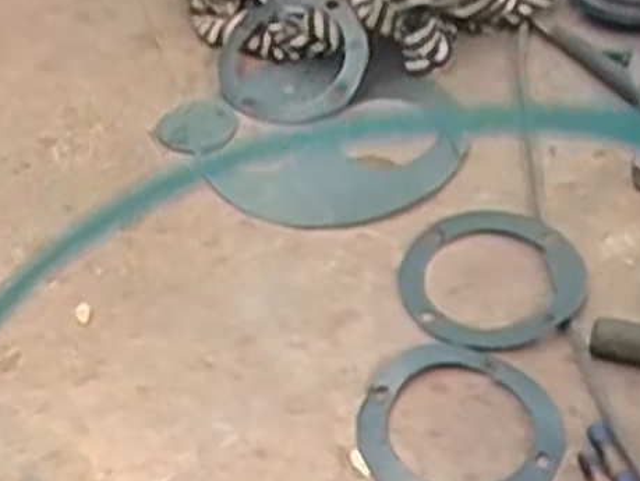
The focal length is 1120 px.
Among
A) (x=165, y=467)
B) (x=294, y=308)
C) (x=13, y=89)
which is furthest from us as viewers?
(x=13, y=89)

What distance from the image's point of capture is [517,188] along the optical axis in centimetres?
101.0

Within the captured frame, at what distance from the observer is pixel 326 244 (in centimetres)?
95.7

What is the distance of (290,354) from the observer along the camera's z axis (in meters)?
0.873

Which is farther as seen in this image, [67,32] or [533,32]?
[67,32]

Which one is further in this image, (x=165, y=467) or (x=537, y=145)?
(x=537, y=145)

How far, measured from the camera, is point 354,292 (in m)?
0.917

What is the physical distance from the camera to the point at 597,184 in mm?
1015

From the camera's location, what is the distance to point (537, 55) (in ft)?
3.854

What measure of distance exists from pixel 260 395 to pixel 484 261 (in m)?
0.230

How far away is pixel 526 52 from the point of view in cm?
117.5

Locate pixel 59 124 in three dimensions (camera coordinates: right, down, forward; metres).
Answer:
(-0.263, -0.116, 1.130)

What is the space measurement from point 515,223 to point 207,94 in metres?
0.357

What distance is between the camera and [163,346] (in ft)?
2.839

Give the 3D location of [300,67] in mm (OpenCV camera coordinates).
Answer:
(-21, -178, 1167)

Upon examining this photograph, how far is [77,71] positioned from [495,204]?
51.3 centimetres

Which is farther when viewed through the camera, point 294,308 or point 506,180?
point 506,180

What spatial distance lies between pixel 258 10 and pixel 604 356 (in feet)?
1.850

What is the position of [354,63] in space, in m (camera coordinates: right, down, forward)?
(0.035, -0.177, 1.140)

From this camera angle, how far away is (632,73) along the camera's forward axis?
1118mm

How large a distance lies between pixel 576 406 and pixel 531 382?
0.045 m

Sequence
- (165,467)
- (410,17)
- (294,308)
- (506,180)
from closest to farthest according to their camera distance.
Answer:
(165,467) < (294,308) < (506,180) < (410,17)

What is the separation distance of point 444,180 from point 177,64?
0.354 metres
